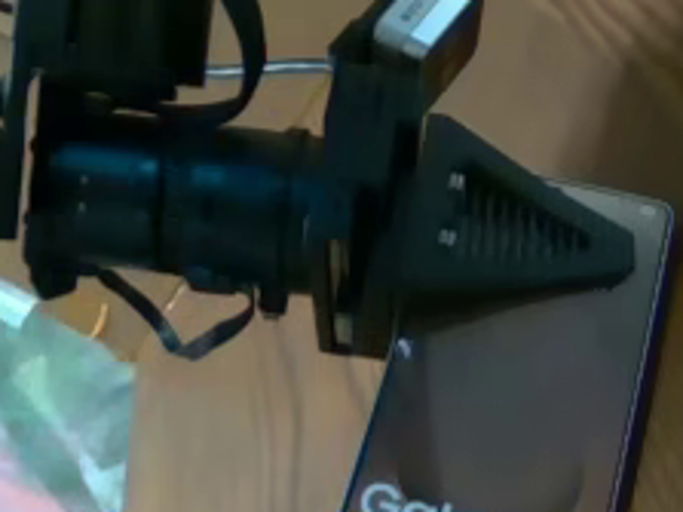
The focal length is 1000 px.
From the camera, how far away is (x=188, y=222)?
32.7 cm

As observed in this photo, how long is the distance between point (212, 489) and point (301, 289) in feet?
0.98

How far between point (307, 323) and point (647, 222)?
0.930 feet

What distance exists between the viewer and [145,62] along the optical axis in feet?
1.08

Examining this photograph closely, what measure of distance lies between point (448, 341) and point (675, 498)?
0.08m

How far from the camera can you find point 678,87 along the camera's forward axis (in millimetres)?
394

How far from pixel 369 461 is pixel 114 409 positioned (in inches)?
27.47

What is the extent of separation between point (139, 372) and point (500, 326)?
1.961ft

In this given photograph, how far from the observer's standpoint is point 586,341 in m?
0.33

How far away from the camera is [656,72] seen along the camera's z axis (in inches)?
16.23

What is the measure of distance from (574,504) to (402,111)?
0.426 feet

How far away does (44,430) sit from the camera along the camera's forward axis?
976 mm

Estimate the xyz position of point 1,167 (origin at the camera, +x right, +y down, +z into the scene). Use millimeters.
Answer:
(-113, -29, 320)

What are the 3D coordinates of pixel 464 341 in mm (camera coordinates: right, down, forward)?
(39, 28, 332)

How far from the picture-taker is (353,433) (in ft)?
1.55

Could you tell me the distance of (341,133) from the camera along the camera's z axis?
314 millimetres

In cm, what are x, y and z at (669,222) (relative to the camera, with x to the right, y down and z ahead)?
(10.5, -1.0, 34.0)

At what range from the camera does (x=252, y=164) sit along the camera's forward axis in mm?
329
